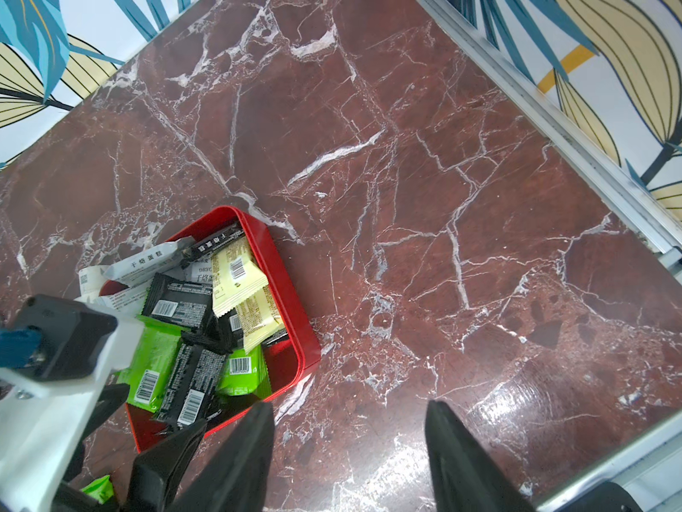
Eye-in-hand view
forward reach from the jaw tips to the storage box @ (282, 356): 17.4 centimeters.
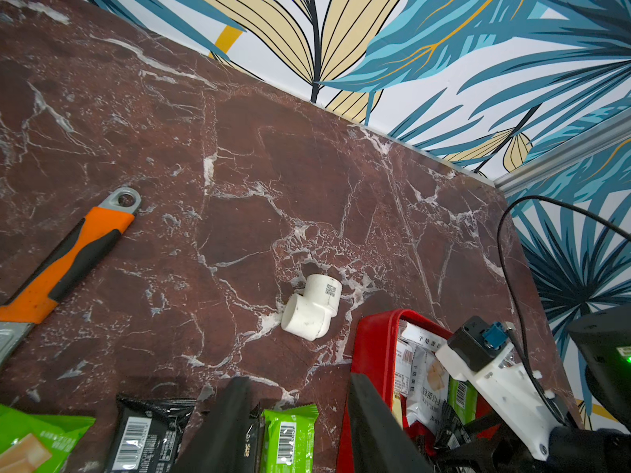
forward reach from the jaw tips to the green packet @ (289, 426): 6.8 centimeters.
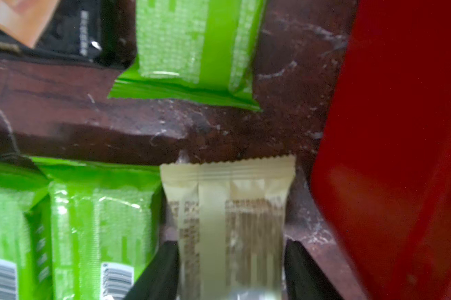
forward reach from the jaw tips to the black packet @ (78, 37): 1.5 centimeters.
